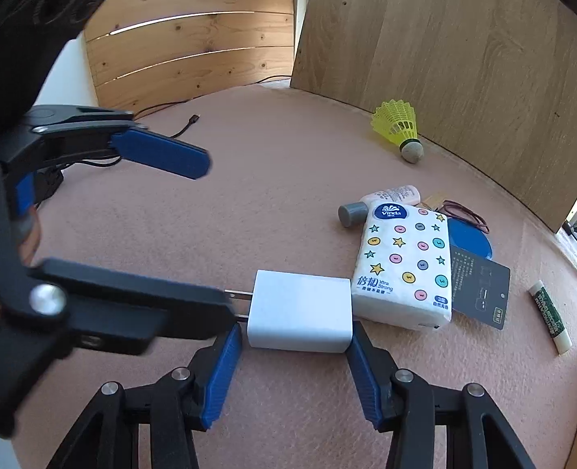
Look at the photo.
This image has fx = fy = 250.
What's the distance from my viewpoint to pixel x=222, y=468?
Roughly 7.1 centimetres.
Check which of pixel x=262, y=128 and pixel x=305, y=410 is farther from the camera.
Pixel x=262, y=128 sits farther back.
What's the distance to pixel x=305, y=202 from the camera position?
Around 19.3 centimetres.
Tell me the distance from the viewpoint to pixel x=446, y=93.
I'd say 27.0 centimetres.
